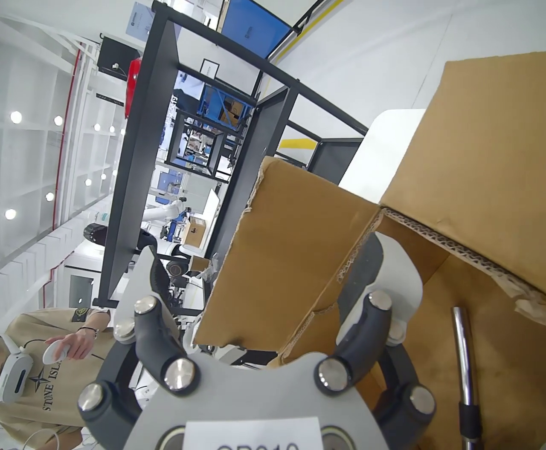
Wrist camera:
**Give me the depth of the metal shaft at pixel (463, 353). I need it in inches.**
About 8.1 inches.

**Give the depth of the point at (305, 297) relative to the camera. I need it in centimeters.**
About 24.7 centimeters.

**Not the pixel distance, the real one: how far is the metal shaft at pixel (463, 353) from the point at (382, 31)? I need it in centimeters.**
About 195.9 centimeters.

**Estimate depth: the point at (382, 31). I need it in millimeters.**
About 1286 millimeters.

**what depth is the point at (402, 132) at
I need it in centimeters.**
About 35.8 centimeters.

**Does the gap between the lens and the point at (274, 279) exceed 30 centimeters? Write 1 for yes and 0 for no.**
0

